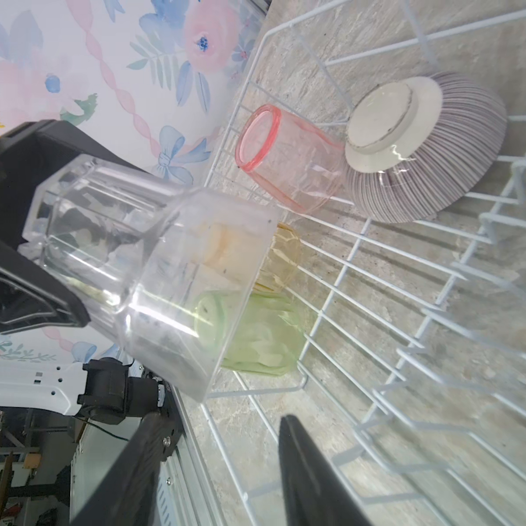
1. Looking at a transparency of this image from its reverse side, is the dish rack @ column 474, row 389 to the left or right?
left
2. Which way should the dish rack @ column 474, row 389 slide to get closer to the centre of the photo, right or left?
left
3. From the camera's view, to which side is the pink translucent tumbler displaced from the gripper, left or right?
right
